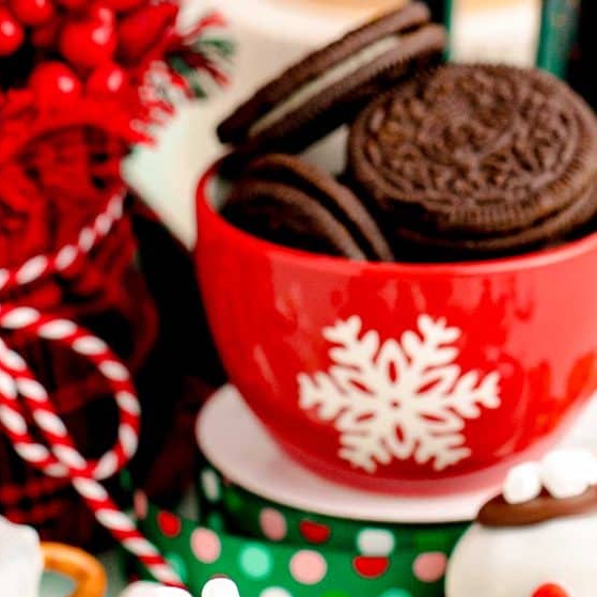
The green polka dot container seen at (x=314, y=567) is how far from the camera?
A: 7 cm
B: 27 cm
C: 51 cm
D: 14 cm
-> C
What's the depth of the oreo cookie seen at (x=303, y=210) in this frame?
A: 35 cm
B: 49 cm
-> B
